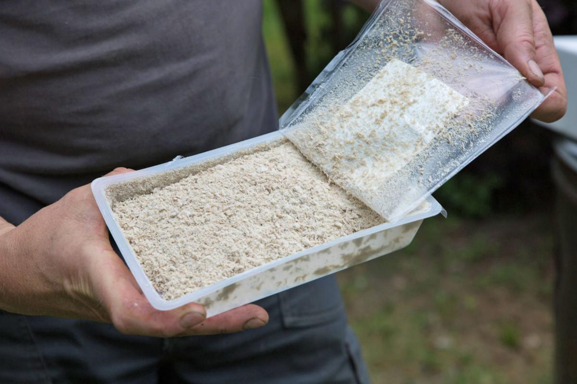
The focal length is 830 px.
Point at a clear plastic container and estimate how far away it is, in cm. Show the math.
Position in the image: (264, 273)
Opposite edges: (108, 227), (403, 247)
Size in the image = √((403 - 108)² + (247 - 227)²) = 296 px
True size ≈ 20.0 cm
Distance from the camera = focal length · true size / size in the image = 830 · 20.0 / 296 = 56.1 cm
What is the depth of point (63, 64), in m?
0.595
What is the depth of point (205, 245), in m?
0.567
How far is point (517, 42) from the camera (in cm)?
60.7
